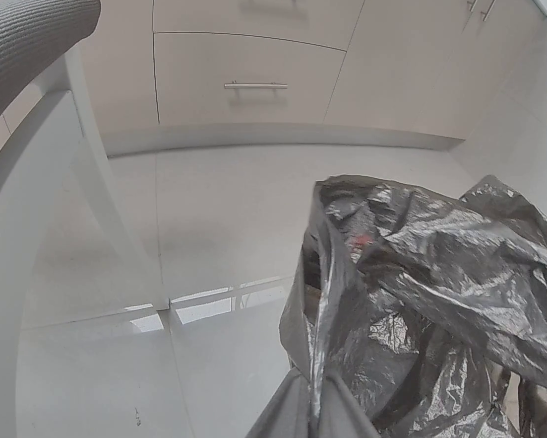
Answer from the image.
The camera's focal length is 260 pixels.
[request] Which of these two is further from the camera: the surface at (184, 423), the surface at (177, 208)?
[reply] The surface at (177, 208).
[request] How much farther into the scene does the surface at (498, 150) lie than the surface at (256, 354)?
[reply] About 43 centimetres.
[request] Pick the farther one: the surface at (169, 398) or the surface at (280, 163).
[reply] The surface at (280, 163).
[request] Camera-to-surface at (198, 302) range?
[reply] About 46 centimetres.
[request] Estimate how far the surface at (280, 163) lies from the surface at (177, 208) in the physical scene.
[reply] About 33 centimetres.
